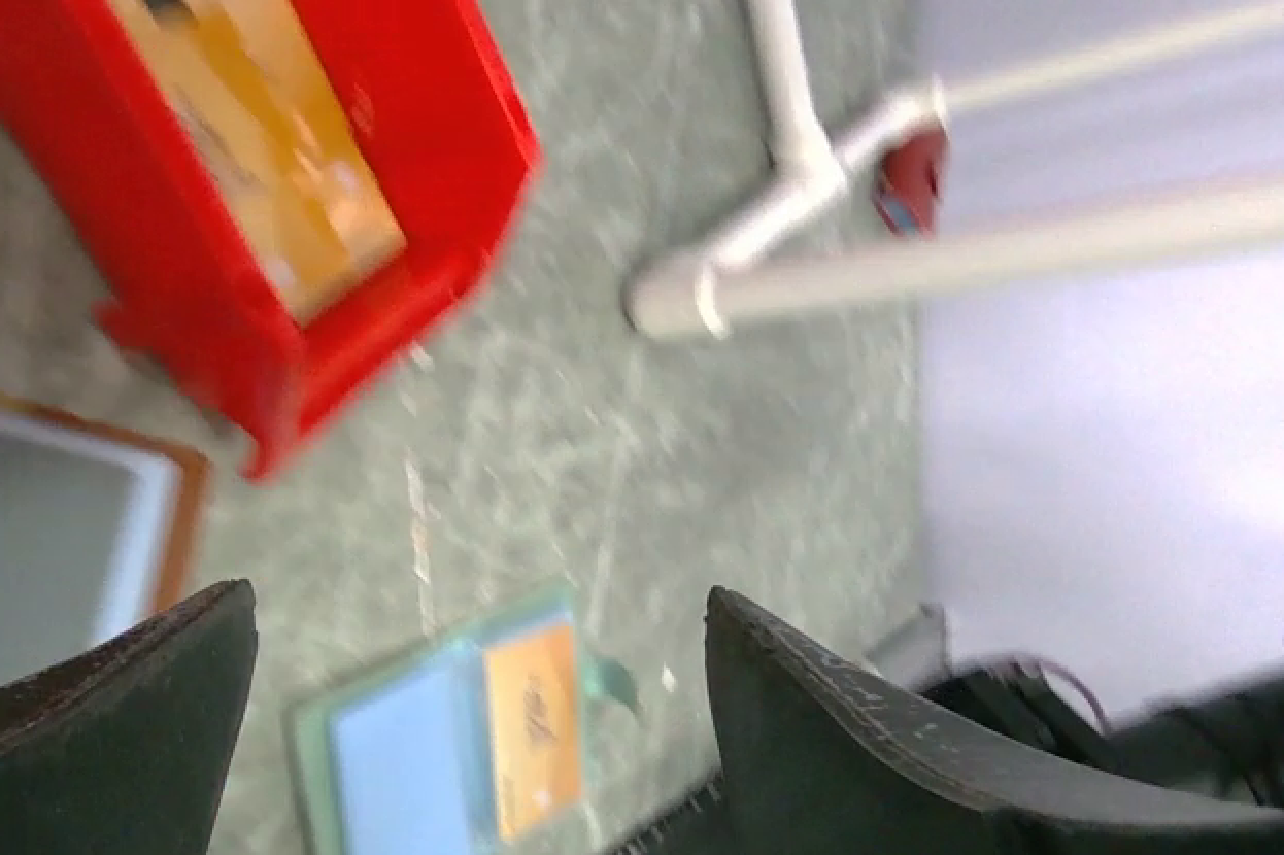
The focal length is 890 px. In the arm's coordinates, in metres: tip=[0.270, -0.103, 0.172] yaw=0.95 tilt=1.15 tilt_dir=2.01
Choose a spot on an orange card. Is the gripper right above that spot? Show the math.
Orange card: at (530, 664)
Where the gripper would land: (102, 570)
Gap right in the image ~ 0.183 m
Gap up in the image ~ -0.045 m
Image right, in the arm's axes = (cos(yaw), sin(yaw)) = (cos(0.95), sin(0.95)) = (0.582, 0.813)
Image up, in the arm's axes = (-sin(yaw), cos(yaw)) = (-0.813, 0.582)
Move = gap right * image right + gap up * image up = 0.183 * (0.582, 0.813) + (-0.045) * (-0.813, 0.582) = (0.143, 0.123) m
Target = tip + move = (0.270, -0.103) + (0.143, 0.123) = (0.413, 0.020) m
Distance to move = sqrt(0.143**2 + 0.123**2) = 0.189 m
Lined up (within 0.02 m)? 0.189 >= 0.02, so no
